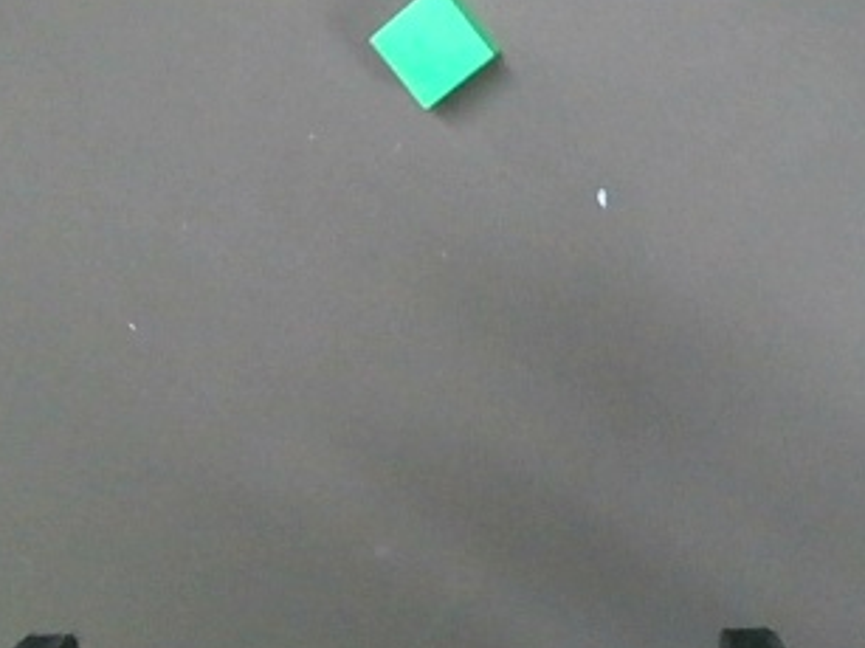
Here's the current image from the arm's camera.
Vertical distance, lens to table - 47 centimeters
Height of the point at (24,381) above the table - 0 centimeters
